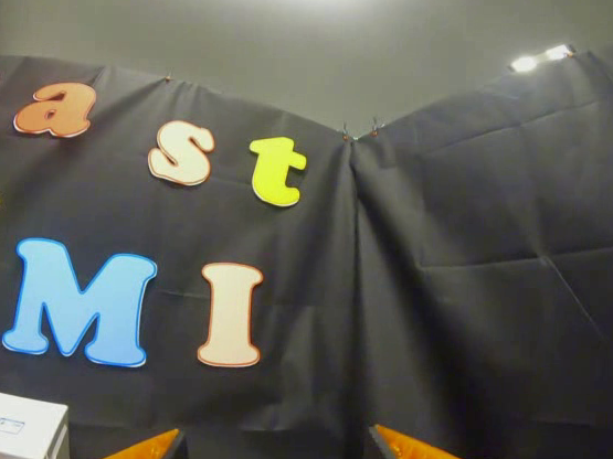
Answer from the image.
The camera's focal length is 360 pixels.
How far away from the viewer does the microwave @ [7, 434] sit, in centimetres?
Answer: About 29.1 centimetres
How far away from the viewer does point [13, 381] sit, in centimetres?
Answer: About 50.1 centimetres
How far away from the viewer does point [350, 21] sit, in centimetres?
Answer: About 162.4 centimetres
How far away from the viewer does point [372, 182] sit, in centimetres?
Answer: About 110.2 centimetres
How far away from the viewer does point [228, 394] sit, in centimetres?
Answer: About 75.3 centimetres
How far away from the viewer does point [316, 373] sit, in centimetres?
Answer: About 85.5 centimetres
